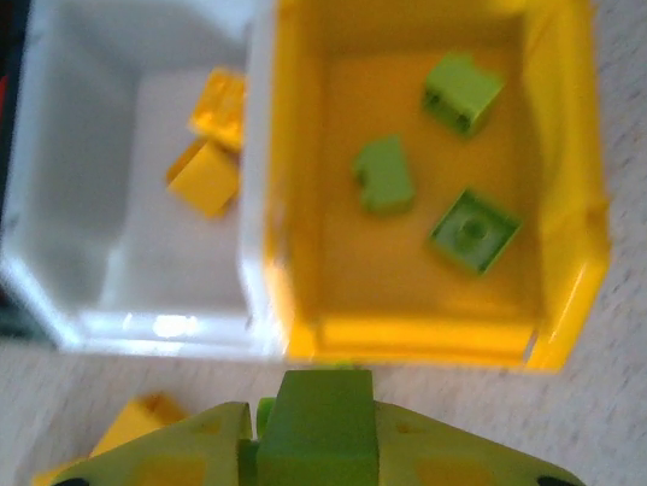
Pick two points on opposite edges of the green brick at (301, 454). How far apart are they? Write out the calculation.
Actual span ≈ 1.9 cm
Edge pixels: (258, 454), (378, 454)
Apparent span = 378 - 258 = 120 px
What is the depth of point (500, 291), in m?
0.233
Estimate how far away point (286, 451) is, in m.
0.075
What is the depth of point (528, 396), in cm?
22.6
